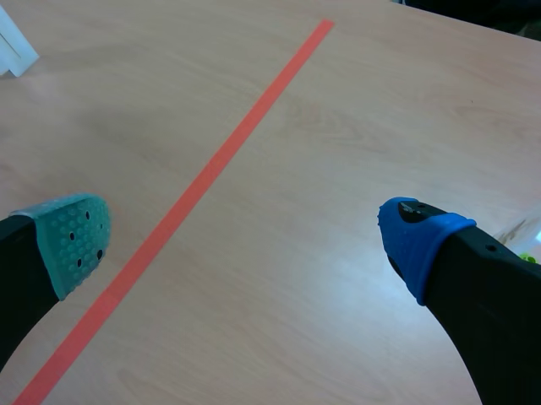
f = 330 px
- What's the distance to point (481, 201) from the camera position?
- Roughly 35.2 cm.
